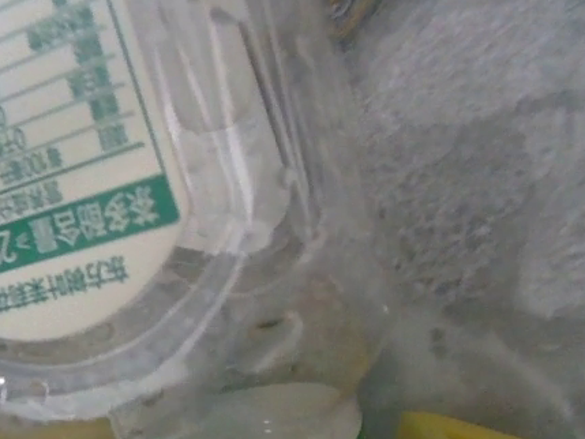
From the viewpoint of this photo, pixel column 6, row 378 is 2.4 in away.
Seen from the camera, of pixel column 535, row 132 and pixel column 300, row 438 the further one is pixel column 535, row 132.
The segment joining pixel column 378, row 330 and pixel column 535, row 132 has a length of 1.7 in.
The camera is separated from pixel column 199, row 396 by 2.5 in.
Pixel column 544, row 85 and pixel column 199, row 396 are 2.9 in apart.
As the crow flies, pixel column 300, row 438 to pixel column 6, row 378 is 1.5 in.
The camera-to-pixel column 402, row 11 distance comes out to 3.7 in.
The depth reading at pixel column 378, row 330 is 3.9 in.
